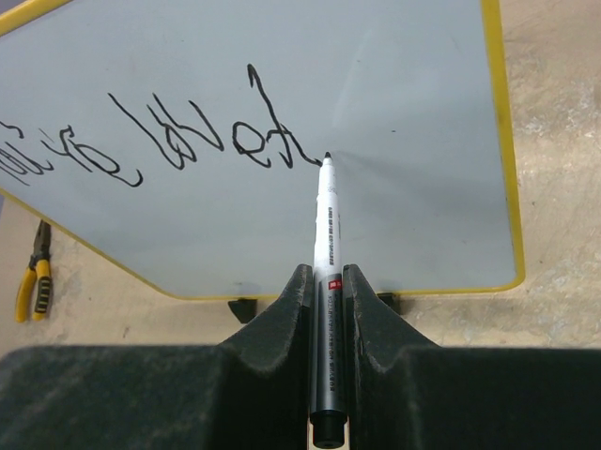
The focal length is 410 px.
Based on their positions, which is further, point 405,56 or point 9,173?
point 9,173

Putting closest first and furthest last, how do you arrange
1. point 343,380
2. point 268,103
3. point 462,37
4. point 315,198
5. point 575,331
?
1. point 343,380
2. point 462,37
3. point 268,103
4. point 315,198
5. point 575,331

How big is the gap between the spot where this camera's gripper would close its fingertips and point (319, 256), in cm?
1.7

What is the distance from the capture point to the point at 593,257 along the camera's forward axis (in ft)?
0.929

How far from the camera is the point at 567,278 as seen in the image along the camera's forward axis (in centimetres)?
28.8

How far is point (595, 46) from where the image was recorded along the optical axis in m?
0.317

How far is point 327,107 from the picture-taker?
18.4 centimetres

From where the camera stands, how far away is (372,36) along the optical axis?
0.151 metres

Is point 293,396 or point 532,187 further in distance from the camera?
point 532,187

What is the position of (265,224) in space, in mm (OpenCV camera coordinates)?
(-23, 0, 280)

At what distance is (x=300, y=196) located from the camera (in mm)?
245

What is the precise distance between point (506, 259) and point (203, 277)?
25.5cm

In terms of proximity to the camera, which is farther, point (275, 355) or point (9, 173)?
point (9, 173)

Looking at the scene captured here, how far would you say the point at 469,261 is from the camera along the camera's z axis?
266mm

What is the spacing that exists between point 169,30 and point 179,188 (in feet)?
0.373

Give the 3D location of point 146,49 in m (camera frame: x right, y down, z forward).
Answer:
(-0.065, -0.075, 0.180)

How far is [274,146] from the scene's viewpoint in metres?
0.214

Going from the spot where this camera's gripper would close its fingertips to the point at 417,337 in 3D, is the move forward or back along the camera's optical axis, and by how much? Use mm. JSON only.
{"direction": "back", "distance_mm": 66}

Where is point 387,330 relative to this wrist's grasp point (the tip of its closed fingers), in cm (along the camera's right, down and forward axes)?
(0.9, -0.5, -6.0)

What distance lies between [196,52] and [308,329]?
0.131m

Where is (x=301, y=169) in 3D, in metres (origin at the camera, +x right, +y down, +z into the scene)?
(0.001, -0.030, 0.224)

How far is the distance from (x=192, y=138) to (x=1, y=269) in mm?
611

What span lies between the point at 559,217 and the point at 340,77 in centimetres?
23.4

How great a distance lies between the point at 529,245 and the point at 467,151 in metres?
0.166

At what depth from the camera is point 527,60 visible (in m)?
0.342

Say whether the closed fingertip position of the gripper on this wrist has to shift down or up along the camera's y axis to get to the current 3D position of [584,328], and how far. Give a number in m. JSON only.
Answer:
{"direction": "down", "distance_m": 0.047}

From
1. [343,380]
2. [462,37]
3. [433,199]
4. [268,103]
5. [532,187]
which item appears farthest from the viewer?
[532,187]
